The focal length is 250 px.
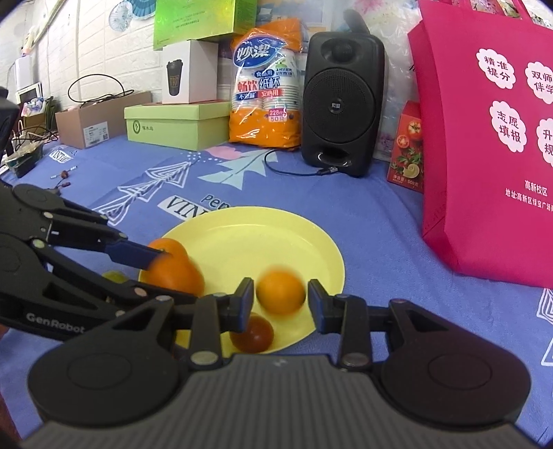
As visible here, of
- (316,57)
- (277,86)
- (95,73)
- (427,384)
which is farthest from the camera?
(95,73)

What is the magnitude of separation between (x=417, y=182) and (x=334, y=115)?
0.165 meters

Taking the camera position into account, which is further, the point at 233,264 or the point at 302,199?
the point at 302,199

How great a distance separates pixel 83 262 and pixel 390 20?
23.80 inches

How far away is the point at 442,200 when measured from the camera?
0.747 ft

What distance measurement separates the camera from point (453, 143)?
21.9 cm

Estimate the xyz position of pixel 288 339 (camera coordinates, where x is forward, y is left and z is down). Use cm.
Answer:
(16.1, -0.7, 8.0)

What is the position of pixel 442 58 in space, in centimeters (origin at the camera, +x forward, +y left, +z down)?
(23.1, -21.1, -21.1)

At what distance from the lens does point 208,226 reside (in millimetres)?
283

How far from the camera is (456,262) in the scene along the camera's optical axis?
8.48 inches

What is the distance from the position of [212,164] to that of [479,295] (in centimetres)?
44.0

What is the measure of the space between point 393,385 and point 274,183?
0.345 m

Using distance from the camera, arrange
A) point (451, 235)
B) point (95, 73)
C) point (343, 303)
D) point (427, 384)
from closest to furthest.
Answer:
1. point (427, 384)
2. point (343, 303)
3. point (451, 235)
4. point (95, 73)

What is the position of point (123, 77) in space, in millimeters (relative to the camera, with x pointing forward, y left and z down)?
(706, 565, -527)

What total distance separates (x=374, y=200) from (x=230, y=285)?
0.224 meters

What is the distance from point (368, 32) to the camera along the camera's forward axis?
34.2 centimetres

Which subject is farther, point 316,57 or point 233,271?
point 316,57

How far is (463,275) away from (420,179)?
176 mm

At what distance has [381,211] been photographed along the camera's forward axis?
12.32 inches

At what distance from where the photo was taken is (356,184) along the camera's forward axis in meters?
0.374

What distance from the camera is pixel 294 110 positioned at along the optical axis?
17.99 inches

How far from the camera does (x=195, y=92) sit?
1.634 feet

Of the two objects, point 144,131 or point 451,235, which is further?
point 144,131
